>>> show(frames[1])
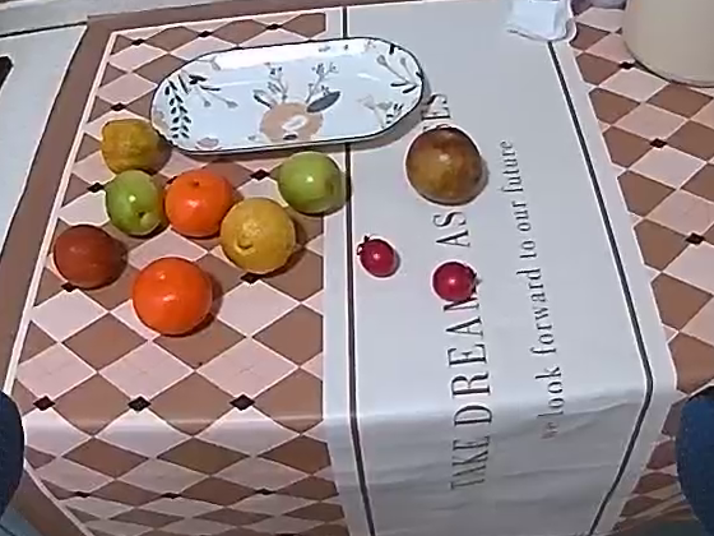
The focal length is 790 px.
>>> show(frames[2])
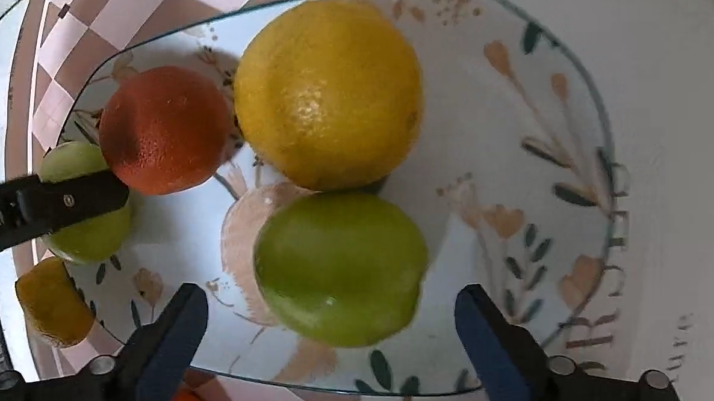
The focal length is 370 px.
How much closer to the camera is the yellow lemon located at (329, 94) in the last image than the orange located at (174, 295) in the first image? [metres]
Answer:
0.525
